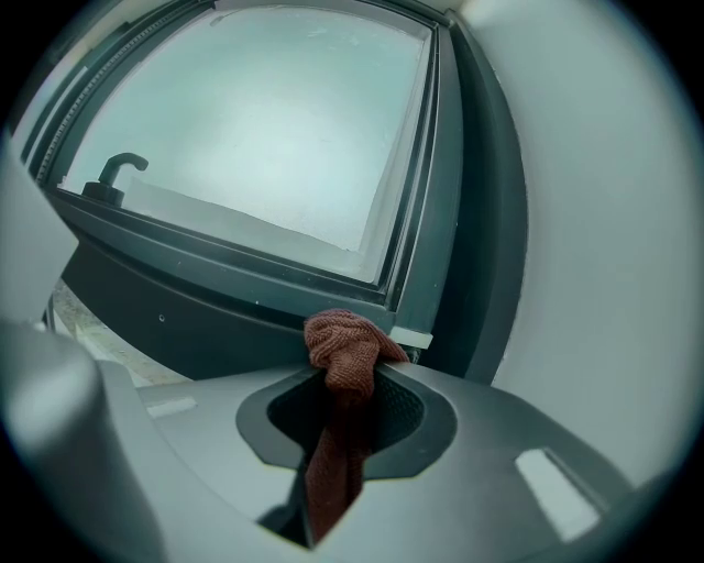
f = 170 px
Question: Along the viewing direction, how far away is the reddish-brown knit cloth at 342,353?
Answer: around 8.5 centimetres

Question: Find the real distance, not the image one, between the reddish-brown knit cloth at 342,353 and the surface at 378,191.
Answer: around 17.1 centimetres

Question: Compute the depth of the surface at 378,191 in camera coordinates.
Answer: around 17.8 centimetres

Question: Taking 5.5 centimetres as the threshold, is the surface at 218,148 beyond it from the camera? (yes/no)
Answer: yes

